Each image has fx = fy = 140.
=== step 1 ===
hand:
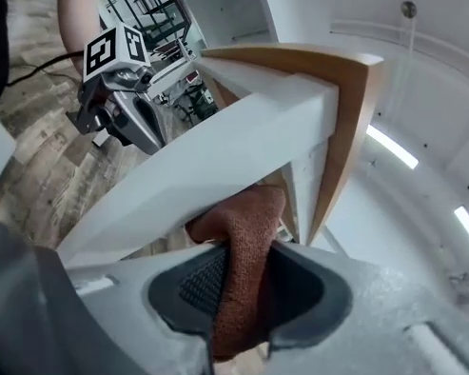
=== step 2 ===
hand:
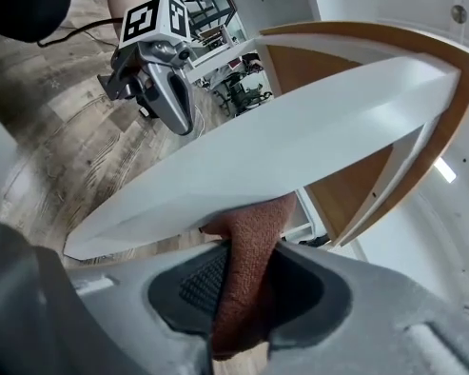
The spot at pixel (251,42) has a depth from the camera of 44.0 cm.
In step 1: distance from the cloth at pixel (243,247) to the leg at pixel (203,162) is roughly 6.3 cm
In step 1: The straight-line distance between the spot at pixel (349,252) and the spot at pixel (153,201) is 336.4 cm.
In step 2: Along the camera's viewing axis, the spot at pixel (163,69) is 15.1 cm out.
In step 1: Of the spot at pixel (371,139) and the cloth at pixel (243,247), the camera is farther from the spot at pixel (371,139).
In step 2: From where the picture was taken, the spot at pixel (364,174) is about 28.5 cm away.
